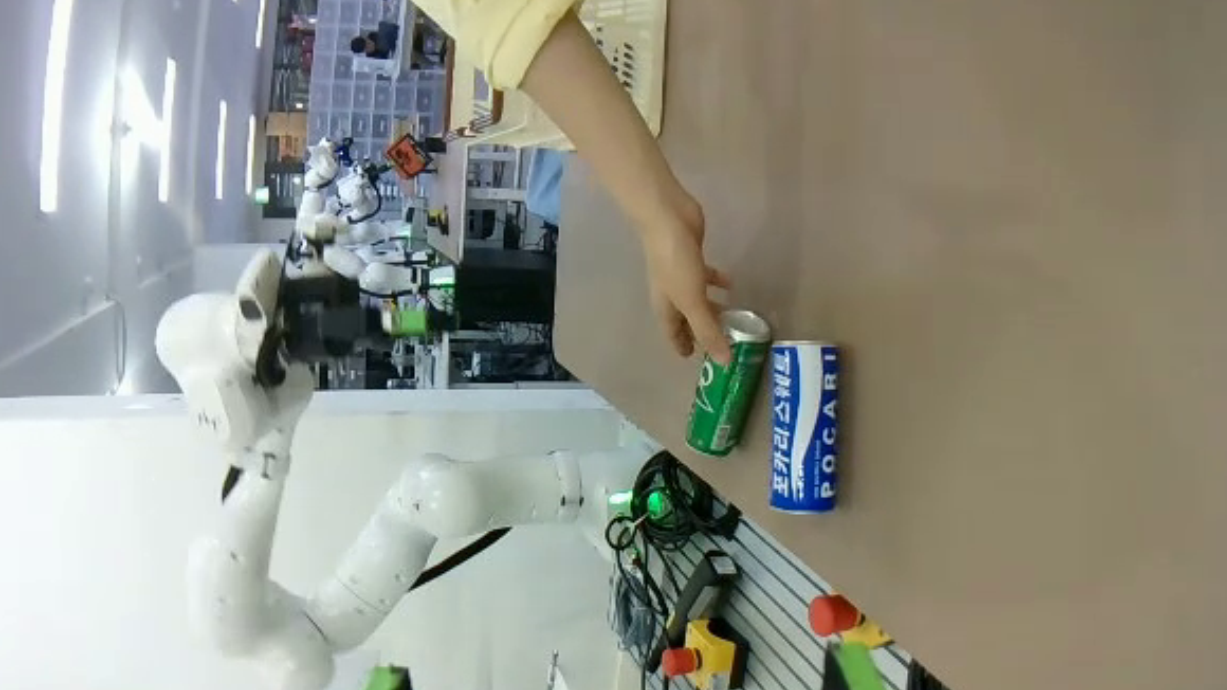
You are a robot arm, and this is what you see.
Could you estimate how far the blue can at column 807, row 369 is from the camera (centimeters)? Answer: 56.2 centimeters.
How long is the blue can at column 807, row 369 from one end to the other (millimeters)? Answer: It measures roughly 131 millimeters.
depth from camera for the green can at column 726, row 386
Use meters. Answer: 0.683 meters, roughly.
